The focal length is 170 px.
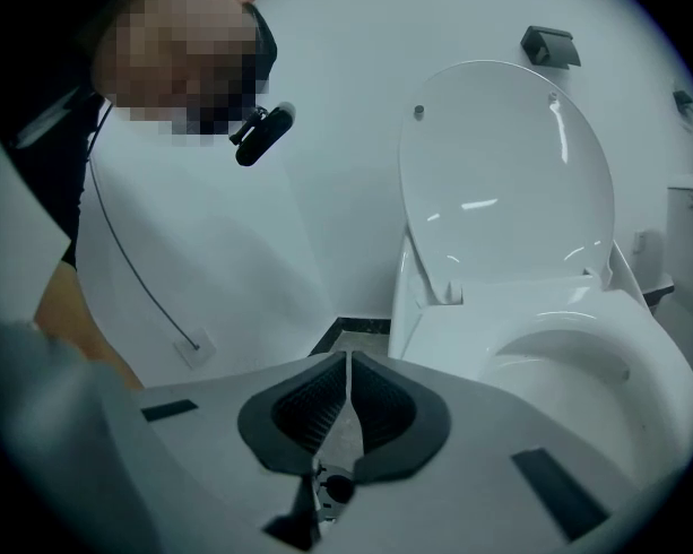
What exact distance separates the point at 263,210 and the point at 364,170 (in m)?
0.404

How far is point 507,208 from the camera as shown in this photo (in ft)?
0.655

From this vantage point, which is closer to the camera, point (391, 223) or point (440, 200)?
point (440, 200)

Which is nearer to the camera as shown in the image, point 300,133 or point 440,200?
point 440,200

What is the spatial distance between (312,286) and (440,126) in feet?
2.387

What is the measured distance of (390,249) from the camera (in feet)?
2.070

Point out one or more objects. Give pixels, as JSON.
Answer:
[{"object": "cable", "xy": [176, 327]}]

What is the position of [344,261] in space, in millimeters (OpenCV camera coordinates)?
(-10, -67, 742)

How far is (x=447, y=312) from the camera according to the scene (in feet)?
0.682

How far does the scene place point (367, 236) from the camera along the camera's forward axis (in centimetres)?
64.8

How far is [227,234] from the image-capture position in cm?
48.5

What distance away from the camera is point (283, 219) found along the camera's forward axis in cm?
66.7

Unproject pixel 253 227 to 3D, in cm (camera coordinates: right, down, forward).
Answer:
(-33.7, -17.6, 56.5)

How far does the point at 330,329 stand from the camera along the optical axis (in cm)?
87.0

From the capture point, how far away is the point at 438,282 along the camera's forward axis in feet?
0.795

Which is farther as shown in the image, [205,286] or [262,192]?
[262,192]

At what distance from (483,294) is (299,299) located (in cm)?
66.4

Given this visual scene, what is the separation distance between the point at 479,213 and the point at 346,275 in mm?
594
